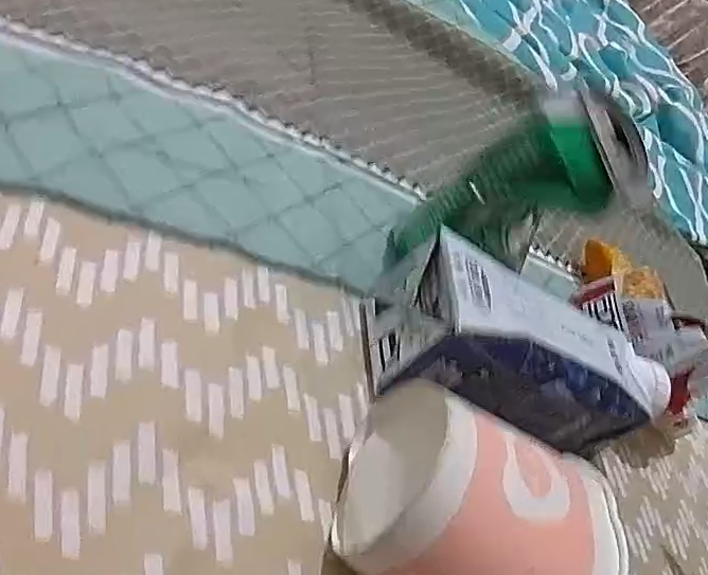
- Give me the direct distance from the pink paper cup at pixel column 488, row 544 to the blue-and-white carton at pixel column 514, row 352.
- Close to 7.6 cm.
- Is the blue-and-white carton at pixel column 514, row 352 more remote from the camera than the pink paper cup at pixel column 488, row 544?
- yes
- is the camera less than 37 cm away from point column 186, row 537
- yes
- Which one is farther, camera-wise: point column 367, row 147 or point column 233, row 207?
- I think point column 367, row 147.
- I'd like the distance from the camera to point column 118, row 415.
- Roughly 16.5 cm from the viewpoint.
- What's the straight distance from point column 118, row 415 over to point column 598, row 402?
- It's about 17.7 cm.
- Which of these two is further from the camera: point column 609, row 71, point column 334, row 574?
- I think point column 609, row 71.
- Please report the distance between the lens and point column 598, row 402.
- Looks like 23.9 cm.
